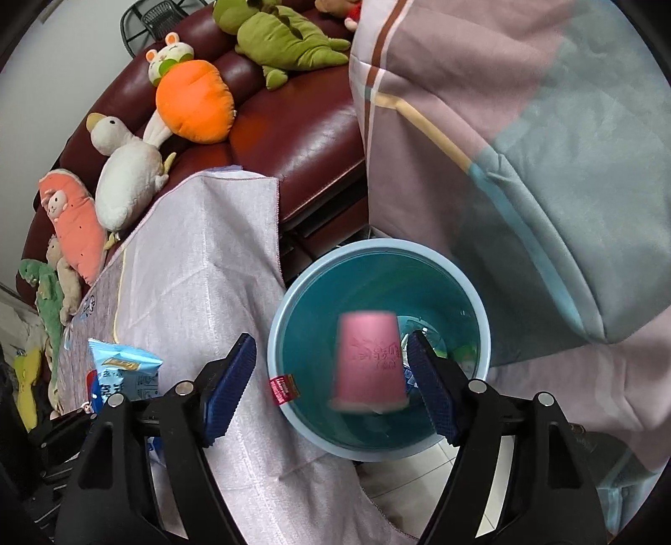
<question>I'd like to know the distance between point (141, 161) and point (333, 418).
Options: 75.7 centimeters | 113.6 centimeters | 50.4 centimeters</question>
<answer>75.7 centimeters</answer>
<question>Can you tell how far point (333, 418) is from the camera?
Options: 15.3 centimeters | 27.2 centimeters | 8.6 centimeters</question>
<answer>27.2 centimeters</answer>
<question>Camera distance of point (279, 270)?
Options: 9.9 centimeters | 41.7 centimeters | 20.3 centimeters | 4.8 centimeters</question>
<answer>41.7 centimeters</answer>
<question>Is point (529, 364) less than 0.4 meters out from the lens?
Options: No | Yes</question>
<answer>Yes</answer>
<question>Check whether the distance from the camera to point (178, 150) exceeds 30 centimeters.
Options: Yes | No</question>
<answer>Yes</answer>
